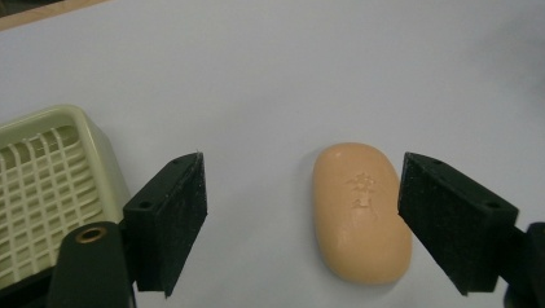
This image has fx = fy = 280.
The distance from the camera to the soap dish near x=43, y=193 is 176 mm.
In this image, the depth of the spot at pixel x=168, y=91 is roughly 247 mm.
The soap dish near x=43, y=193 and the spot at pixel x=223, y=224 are 114 mm apart.
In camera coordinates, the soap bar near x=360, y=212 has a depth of 161 mm.
